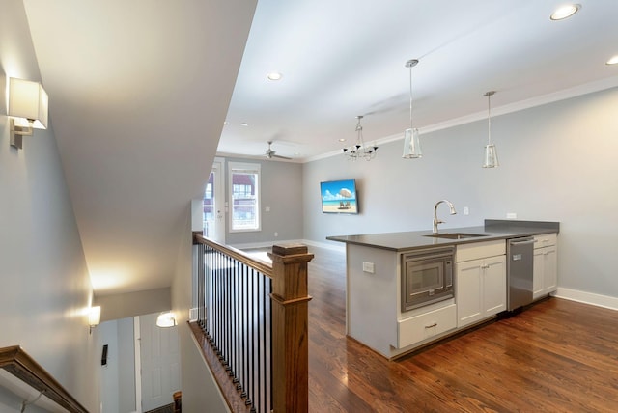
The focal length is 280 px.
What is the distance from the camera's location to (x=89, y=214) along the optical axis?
2941mm

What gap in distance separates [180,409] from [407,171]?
6.17 meters

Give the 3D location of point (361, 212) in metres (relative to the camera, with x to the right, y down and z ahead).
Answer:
(1.25, 0.15, 6.61)

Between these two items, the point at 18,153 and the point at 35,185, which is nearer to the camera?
the point at 18,153

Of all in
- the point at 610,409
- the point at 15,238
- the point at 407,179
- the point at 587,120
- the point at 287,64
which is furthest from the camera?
the point at 407,179

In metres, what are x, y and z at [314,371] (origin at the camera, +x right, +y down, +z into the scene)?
(0.04, 1.27, 2.14)

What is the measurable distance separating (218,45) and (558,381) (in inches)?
127

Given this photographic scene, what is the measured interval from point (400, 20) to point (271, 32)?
3.33 feet

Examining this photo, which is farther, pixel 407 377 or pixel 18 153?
pixel 407 377

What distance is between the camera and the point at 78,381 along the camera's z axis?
2838 millimetres

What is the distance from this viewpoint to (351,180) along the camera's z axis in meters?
6.62

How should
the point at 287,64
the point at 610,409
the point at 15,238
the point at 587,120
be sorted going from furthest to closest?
1. the point at 587,120
2. the point at 287,64
3. the point at 610,409
4. the point at 15,238

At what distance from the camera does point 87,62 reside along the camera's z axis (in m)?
1.67

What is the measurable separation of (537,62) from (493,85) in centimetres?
52

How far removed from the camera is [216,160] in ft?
23.6

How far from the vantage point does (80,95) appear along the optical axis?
1842 millimetres

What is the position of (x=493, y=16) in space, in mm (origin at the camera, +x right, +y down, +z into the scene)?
(1410, -1447, 2125)

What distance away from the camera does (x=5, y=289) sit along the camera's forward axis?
1.31 meters

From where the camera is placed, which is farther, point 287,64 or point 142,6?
point 287,64

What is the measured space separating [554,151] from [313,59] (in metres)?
3.41

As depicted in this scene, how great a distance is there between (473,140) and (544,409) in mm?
3807

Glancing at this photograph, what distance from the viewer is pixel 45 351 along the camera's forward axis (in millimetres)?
1903

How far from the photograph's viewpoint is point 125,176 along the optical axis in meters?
2.59
